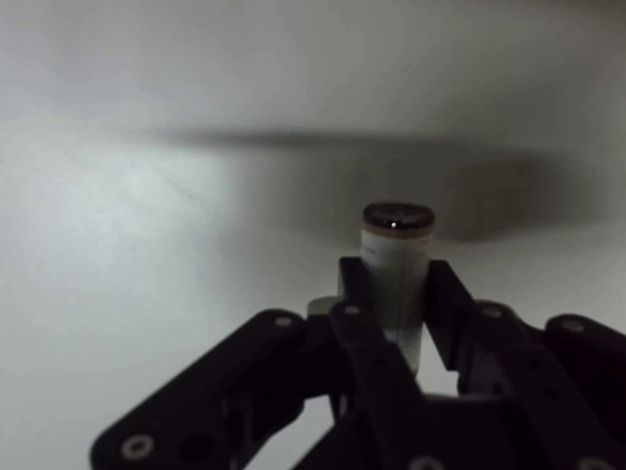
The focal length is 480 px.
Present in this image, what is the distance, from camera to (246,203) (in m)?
0.193

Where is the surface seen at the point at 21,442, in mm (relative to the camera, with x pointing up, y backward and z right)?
(-94, -216, -132)

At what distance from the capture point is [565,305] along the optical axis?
219 millimetres

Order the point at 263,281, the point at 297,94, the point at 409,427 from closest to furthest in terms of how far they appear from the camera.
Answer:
the point at 409,427
the point at 297,94
the point at 263,281

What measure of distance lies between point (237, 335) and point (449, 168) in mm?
122

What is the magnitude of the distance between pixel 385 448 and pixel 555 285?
174mm

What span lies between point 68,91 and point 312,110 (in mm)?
90

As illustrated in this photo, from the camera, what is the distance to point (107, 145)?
0.182 m

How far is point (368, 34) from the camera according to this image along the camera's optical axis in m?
0.179

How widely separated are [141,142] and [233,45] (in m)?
0.050

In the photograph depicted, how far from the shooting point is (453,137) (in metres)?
0.193

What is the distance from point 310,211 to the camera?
19.6 centimetres

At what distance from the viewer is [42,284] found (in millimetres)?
196

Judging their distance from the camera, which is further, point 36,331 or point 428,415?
point 36,331

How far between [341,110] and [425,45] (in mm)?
40

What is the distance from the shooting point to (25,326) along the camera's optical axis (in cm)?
20.0

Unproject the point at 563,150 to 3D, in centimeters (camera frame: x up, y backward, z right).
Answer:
(3.5, -19.8, 10.3)

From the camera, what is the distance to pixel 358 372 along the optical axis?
0.309ft

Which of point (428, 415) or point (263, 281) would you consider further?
point (263, 281)

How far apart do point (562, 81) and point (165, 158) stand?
0.521 feet

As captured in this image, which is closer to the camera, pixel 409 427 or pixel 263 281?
pixel 409 427

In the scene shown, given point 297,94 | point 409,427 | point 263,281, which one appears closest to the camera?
point 409,427

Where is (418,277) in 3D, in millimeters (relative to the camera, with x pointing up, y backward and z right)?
(-14, -157, 34)
